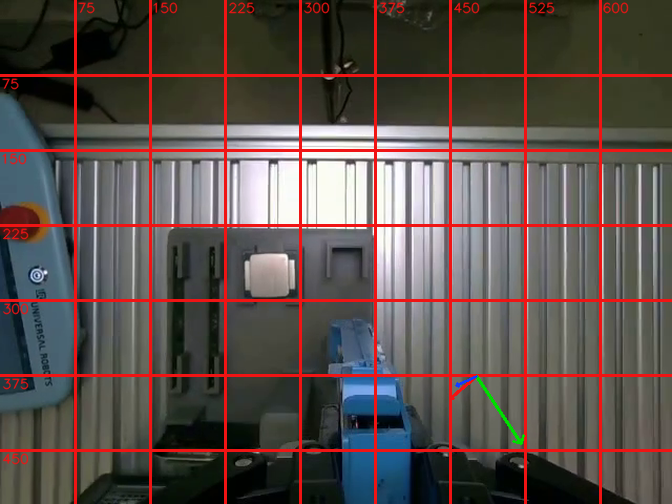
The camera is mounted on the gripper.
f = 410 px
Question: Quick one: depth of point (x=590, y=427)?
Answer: Depth: 42.0 cm.

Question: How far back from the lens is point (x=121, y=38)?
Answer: 125.5 cm, roughly.

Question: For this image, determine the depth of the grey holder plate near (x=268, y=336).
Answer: I'd estimate 40.9 cm.

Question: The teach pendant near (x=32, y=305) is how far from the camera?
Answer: It's 38.0 cm away.

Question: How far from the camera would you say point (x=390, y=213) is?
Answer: Somewhere near 42.2 cm.

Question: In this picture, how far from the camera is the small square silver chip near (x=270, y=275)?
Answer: Roughly 39.6 cm from the viewpoint.

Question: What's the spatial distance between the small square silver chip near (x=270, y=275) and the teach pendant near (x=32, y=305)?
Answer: Straight line: 22.2 cm.

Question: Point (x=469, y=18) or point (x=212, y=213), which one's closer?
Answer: Point (x=212, y=213) sits closer.

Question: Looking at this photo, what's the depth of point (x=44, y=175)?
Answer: That's 37.5 cm.

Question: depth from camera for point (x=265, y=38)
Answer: The depth is 126.8 cm.

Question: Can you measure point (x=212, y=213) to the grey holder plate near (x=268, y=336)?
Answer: About 13.6 cm.

